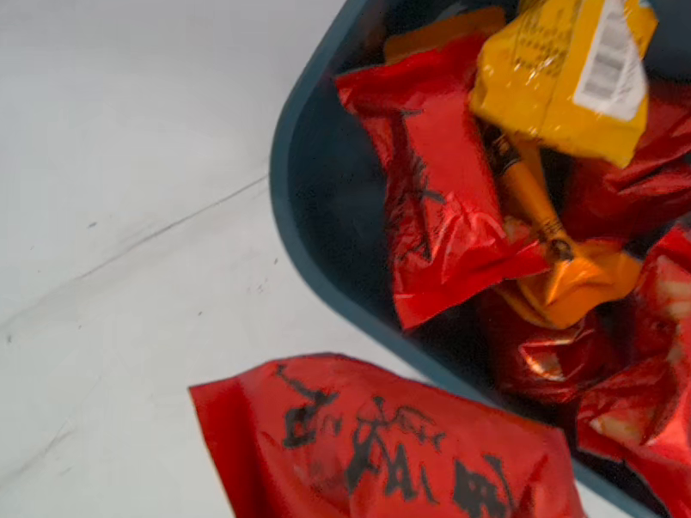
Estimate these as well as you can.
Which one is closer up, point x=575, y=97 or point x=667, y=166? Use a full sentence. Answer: Checking point x=575, y=97 against point x=667, y=166, the one with less depth is point x=575, y=97.
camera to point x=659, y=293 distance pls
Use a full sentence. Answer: The z-distance from the camera to point x=659, y=293 is 17.3 cm.
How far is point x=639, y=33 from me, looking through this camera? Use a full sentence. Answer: Along the camera's viewing axis, point x=639, y=33 is 18.9 cm out.
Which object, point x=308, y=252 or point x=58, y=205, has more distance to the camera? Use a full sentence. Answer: Depth comparison of point x=308, y=252 and point x=58, y=205: the farther is point x=58, y=205.
